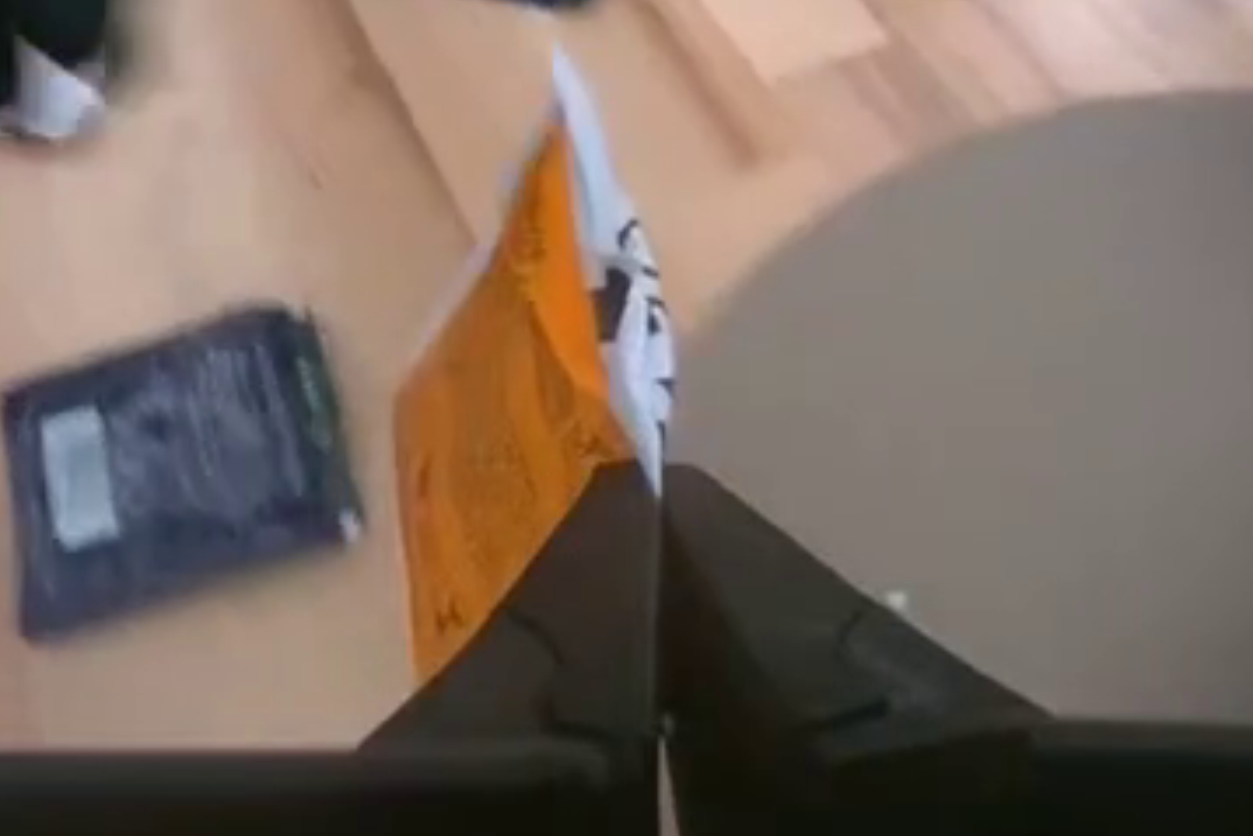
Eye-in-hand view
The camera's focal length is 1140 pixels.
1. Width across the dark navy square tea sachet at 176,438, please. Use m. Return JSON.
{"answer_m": 0.07}
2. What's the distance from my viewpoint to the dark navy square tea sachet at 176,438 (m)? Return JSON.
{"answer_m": 0.25}
